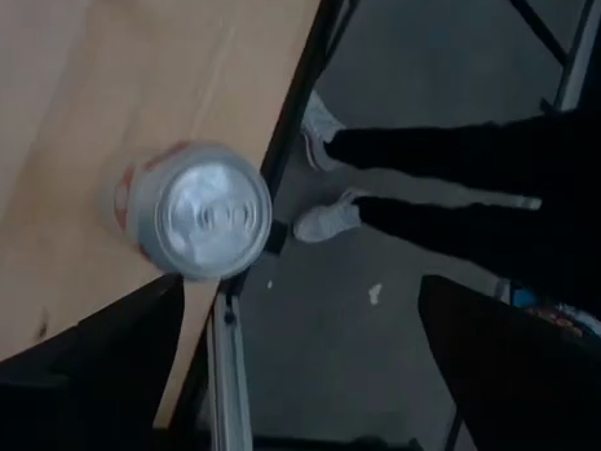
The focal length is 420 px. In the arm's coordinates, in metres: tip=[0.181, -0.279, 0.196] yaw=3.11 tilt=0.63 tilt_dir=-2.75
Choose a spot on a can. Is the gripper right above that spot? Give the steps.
Can: at (184, 200)
Spot straight below the gripper: (185, 251)
Gap right in the image ≈ 0.000 m
Gap up in the image ≈ 0.021 m
Image right, in the arm's axes = (cos(yaw), sin(yaw)) = (cos(3.11), sin(3.11)) = (-1.000, 0.032)
Image up, in the arm's axes = (-sin(yaw), cos(yaw)) = (-0.032, -1.000)
Move = gap right · image right + gap up · image up = 0.000 · (-1.000, 0.032) + 0.021 · (-0.032, -1.000) = (-0.001, -0.021) m
Goal = tip + move = (0.181, -0.279) + (-0.001, -0.021) = (0.180, -0.300) m
Length of the move = √((-0.001)² + (-0.021)²) = 0.021 m
Lined up (within 0.02 m)? 0.021 ≥ 0.02, so no
